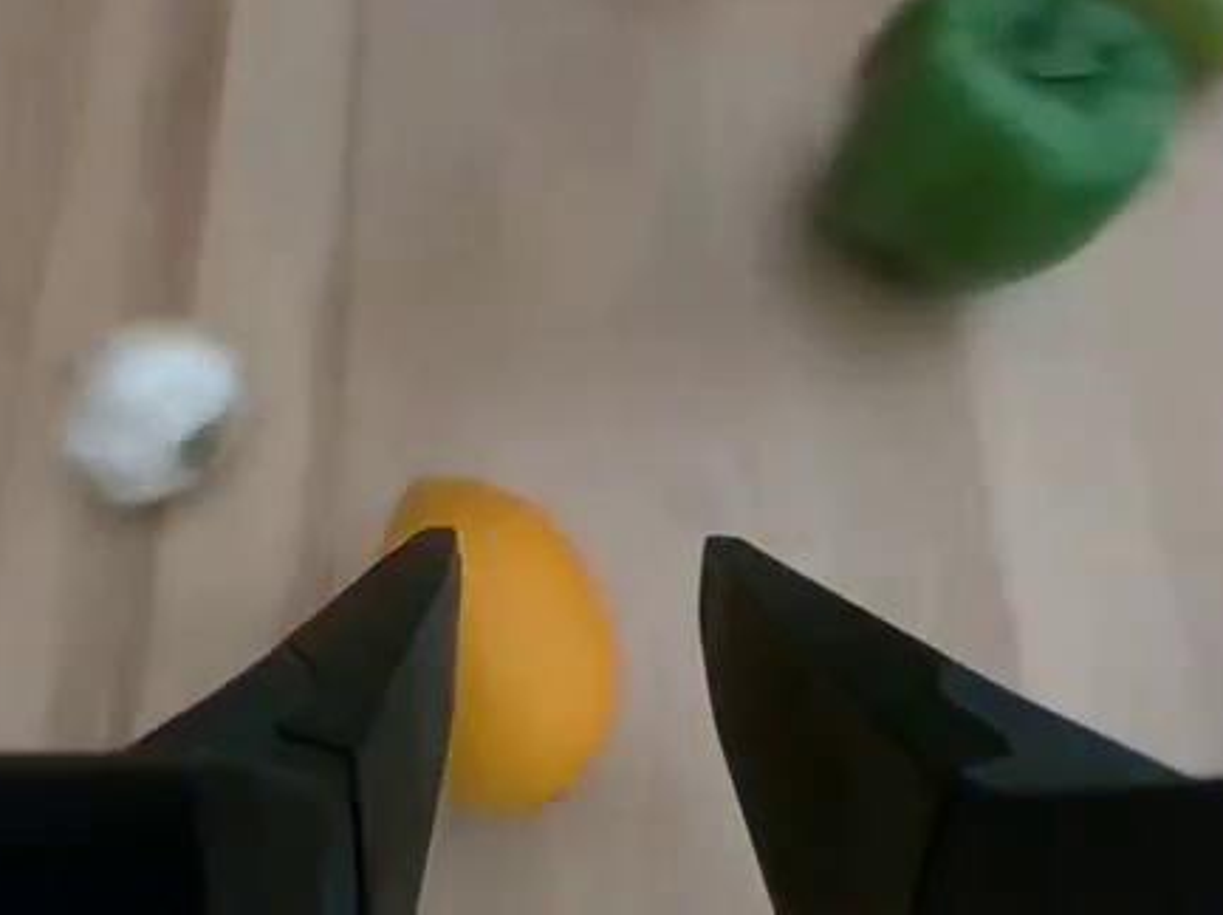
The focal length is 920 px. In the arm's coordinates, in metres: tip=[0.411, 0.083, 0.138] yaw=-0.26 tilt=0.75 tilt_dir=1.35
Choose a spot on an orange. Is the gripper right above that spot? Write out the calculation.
Orange: at (538, 636)
Going straight down, the gripper lands at: (570, 666)
Error right in the picture: about -0.007 m
Error up in the picture: about 0.005 m
Picture right, in the arm's axes = (cos(yaw), sin(yaw)) = (cos(-0.26), sin(-0.26)) = (0.966, -0.257)
Picture up, in the arm's axes = (-sin(yaw), cos(yaw)) = (0.257, 0.966)
Move = error right * picture right + error up * picture up = -0.007 * (0.966, -0.257) + 0.005 * (0.257, 0.966) = (-0.005, 0.007) m
New position = tip + move = (0.411, 0.083) + (-0.005, 0.007) = (0.406, 0.090) m
Length of the move = sqrt((-0.005)^2 + 0.007^2) = 0.009 m
Lined up (within 0.02 m)? 0.009 < 0.02, so yes
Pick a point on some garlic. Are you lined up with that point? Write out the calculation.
Garlic: at (153, 405)
Going straight down, the gripper lands at: (570, 666)
Error right in the picture: about -0.101 m
Error up in the picture: about 0.062 m
Picture right, in the arm's axes = (cos(yaw), sin(yaw)) = (cos(-0.26), sin(-0.26)) = (0.966, -0.257)
Picture up, in the arm's axes = (-sin(yaw), cos(yaw)) = (0.257, 0.966)
Move = error right * picture right + error up * picture up = -0.101 * (0.966, -0.257) + 0.062 * (0.257, 0.966) = (-0.082, 0.086) m
New position = tip + move = (0.411, 0.083) + (-0.082, 0.086) = (0.329, 0.169) m
Length of the move = sqrt((-0.082)^2 + 0.086^2) = 0.119 m
Lined up (within 0.02 m)? 0.119 >= 0.02, so no
